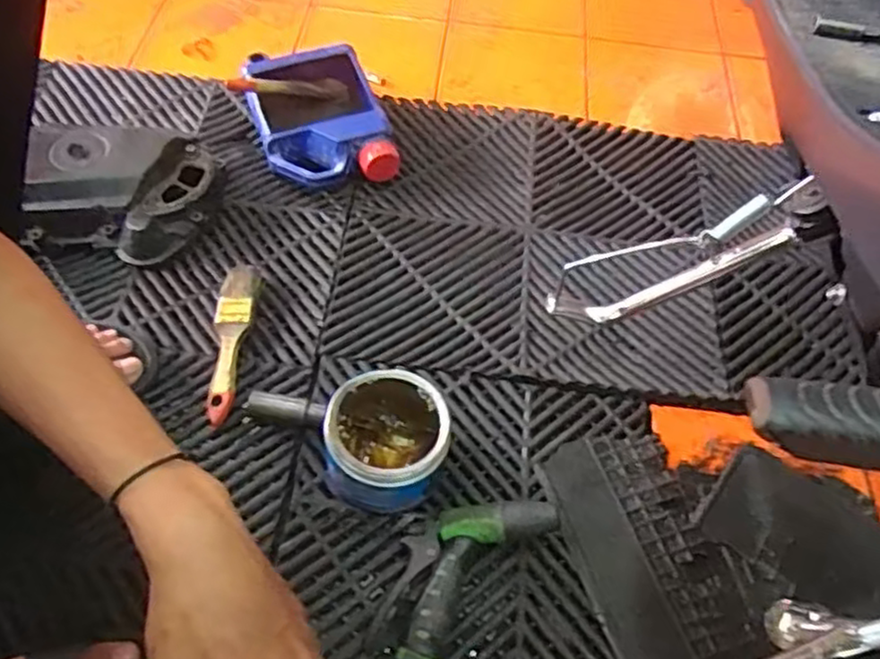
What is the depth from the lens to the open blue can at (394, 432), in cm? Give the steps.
Opposite edges: (385, 369), (385, 513)
Physical size across the line of sight: about 12.4 cm
Size in the image = 513 - 369 = 144 px
Focal length: about 720 px
Depth = focal length * physical size / size in the image = 720 * 12.4 / 144 = 62.0 cm
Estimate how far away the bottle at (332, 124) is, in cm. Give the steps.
Opposite edges: (250, 118), (388, 118)
Physical size across the line of sight: about 16.3 cm
Size in the image = 388 - 250 = 138 px
Depth = focal length * physical size / size in the image = 720 * 16.3 / 138 = 85.0 cm
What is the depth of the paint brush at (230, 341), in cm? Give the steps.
Opposite edges: (247, 264), (209, 421)
Physical size across the line of sight: about 15.7 cm
Size in the image = sqrt((247 - 209)^2 + (421 - 264)^2) = 162 px
Depth = focal length * physical size / size in the image = 720 * 15.7 / 162 = 69.8 cm
